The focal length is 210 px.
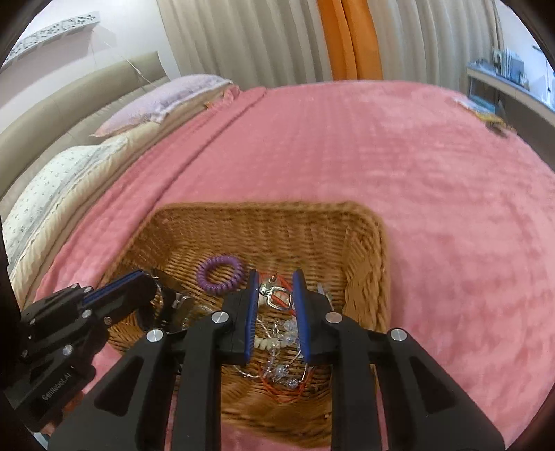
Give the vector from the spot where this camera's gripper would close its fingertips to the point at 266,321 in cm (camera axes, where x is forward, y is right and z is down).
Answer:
(3.5, -1.0, 4.3)

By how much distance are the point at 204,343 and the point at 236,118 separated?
79.0 cm

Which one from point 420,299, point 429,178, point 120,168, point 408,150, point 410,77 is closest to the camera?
point 420,299

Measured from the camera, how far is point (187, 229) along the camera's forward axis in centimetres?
26.4

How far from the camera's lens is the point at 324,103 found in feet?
2.08

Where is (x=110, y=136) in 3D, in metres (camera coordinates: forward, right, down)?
(0.646, -0.712, -0.383)

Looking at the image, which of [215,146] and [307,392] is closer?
[307,392]

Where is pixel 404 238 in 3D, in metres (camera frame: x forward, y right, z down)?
(0.207, 0.142, 0.014)

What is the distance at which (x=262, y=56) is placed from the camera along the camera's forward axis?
4.444 ft

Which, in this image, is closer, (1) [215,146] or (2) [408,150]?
(2) [408,150]

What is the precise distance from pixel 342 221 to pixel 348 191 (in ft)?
0.37

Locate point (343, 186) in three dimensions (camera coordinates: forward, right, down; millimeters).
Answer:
(293, 95, -57)

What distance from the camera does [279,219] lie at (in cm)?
20.9

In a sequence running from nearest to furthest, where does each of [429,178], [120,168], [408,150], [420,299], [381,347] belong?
[381,347]
[420,299]
[429,178]
[408,150]
[120,168]

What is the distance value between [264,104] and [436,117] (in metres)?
0.65

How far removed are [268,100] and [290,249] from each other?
0.86 metres

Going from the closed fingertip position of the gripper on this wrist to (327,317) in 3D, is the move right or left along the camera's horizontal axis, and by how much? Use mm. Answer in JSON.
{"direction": "right", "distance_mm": 19}

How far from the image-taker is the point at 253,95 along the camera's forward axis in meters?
0.92

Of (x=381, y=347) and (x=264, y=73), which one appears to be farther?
(x=264, y=73)

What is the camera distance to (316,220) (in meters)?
0.20

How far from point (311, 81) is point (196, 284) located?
1772 millimetres

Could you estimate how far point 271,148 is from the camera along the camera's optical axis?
17.31 inches

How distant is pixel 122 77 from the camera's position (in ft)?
2.73

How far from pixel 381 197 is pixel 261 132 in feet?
1.29

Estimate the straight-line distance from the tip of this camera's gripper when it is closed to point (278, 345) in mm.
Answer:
59

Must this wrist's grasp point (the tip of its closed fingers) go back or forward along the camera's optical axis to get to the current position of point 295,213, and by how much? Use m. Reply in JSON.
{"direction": "forward", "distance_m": 0.072}

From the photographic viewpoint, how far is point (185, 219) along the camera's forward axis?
25.8cm
